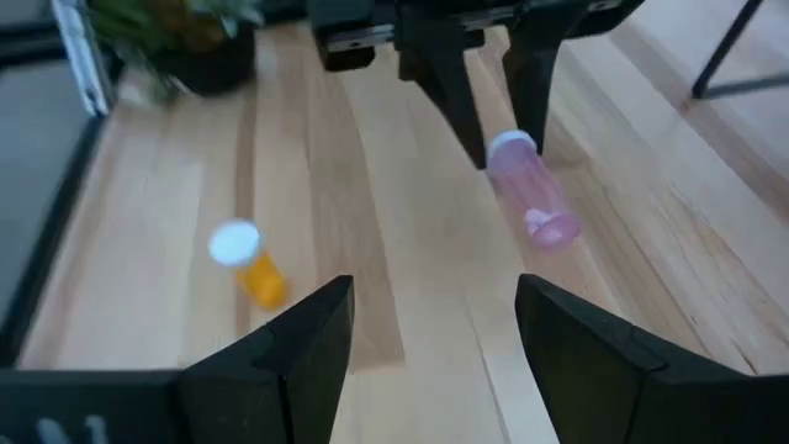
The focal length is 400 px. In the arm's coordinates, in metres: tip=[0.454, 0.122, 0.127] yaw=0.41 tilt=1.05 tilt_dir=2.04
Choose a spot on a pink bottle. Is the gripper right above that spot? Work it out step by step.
Pink bottle: at (527, 185)
Spot straight below the gripper: (446, 414)
Error right in the picture ≈ 0.045 m
Error up in the picture ≈ 0.081 m
Picture right, in the arm's axes = (cos(yaw), sin(yaw)) = (cos(0.41), sin(0.41)) = (0.917, 0.399)
Picture up, in the arm's axes = (-sin(yaw), cos(yaw)) = (-0.399, 0.917)
Move = error right · picture right + error up · picture up = 0.045 · (0.917, 0.399) + 0.081 · (-0.399, 0.917) = (0.009, 0.092) m
New position = tip + move = (0.454, 0.122) + (0.009, 0.092) = (0.463, 0.214) m
Distance to move = √(0.009² + 0.092²) = 0.092 m
Lined up (within 0.02 m)? 0.092 ≥ 0.02, so no
